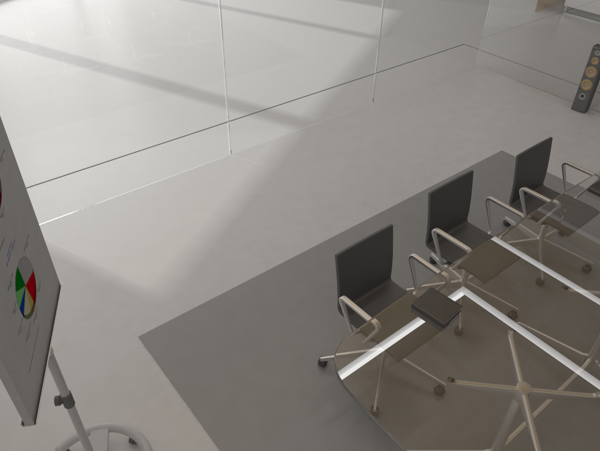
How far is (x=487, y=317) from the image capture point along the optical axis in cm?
258

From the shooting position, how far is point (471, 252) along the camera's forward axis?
9.69 feet

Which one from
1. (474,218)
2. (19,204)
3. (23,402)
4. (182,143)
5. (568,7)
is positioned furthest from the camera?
(568,7)

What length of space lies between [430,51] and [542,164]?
9.38 ft

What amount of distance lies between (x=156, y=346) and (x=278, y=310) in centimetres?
80

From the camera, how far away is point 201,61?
4432mm

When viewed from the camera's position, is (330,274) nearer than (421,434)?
No

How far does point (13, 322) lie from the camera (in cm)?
169

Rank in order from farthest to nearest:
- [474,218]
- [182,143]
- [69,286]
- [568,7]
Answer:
1. [568,7]
2. [182,143]
3. [474,218]
4. [69,286]

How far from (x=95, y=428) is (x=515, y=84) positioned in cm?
592

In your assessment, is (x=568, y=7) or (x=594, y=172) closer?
(x=594, y=172)

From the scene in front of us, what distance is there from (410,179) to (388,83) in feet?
5.58

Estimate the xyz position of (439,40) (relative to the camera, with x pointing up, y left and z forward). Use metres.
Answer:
(2.14, -1.61, 6.26)

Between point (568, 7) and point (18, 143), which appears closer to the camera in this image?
point (18, 143)

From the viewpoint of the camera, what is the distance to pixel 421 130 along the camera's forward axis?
5.58 m

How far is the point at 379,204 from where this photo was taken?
14.9 feet

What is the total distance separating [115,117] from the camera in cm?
420

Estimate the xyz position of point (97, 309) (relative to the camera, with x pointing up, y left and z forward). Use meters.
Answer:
(-0.55, 1.33, 3.55)

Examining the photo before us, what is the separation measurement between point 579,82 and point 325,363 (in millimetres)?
4728

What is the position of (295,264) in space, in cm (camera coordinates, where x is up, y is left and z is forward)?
(-28, 3, 393)

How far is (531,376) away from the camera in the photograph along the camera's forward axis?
2315 mm

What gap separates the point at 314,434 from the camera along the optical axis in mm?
2871

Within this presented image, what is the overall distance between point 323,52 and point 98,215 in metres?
2.58
